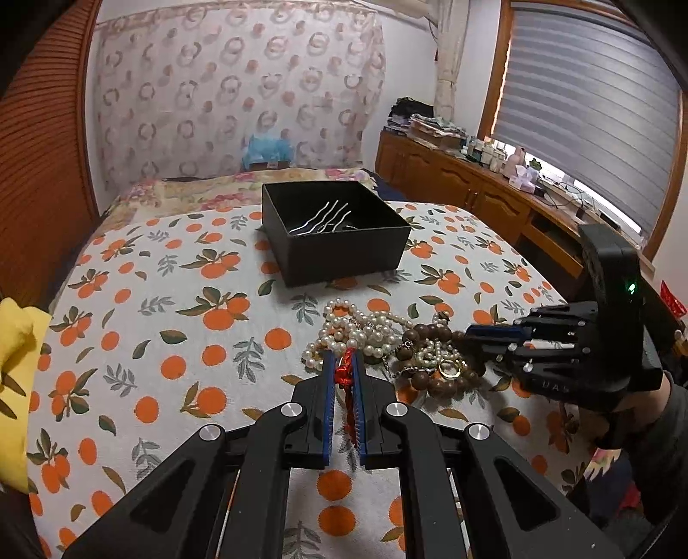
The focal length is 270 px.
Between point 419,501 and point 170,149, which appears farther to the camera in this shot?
point 170,149

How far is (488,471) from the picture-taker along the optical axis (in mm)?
49

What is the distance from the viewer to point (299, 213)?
0.32 metres

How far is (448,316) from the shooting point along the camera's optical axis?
246 mm

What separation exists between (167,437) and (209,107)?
2.10m

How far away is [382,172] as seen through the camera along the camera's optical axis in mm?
2190

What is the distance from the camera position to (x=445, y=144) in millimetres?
1551

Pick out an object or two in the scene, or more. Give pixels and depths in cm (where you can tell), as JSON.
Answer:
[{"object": "wooden cabinet", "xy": [473, 194], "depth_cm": 137.4}, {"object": "red cord bracelet", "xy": [344, 374]}, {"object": "yellow cloth", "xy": [13, 344]}, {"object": "orange-print cloth", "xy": [172, 301], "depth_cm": 20.8}, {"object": "gold ring", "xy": [449, 368]}, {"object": "black open box", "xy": [336, 232], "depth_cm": 22.4}]

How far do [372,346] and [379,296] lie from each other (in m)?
0.07

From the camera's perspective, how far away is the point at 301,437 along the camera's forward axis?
0.07m

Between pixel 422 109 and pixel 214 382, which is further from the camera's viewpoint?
pixel 422 109

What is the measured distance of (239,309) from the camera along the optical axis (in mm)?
217

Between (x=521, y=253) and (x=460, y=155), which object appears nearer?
(x=521, y=253)

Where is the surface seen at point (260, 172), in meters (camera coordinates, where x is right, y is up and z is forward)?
(-0.450, 0.654, 1.282)

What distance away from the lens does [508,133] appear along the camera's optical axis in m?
1.40

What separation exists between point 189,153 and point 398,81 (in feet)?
6.01

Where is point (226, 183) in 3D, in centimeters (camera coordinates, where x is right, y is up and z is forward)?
(-59.1, 55.1, 116.5)

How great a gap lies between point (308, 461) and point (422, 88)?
2675 mm
